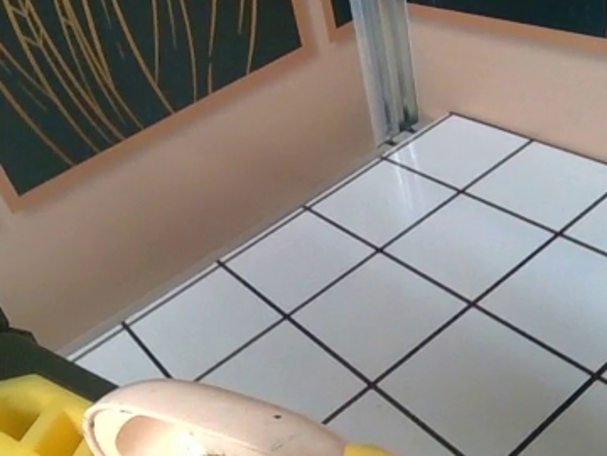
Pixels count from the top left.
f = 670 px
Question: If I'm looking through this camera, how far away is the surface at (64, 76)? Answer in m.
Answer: 0.538 m

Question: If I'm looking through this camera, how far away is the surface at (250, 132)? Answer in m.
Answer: 0.667 m

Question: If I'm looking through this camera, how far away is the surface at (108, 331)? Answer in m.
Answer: 0.557 m

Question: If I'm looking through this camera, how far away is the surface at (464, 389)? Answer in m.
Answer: 0.436 m

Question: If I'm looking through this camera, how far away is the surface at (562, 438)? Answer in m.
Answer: 0.395 m

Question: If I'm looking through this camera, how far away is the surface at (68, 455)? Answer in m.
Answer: 0.127 m

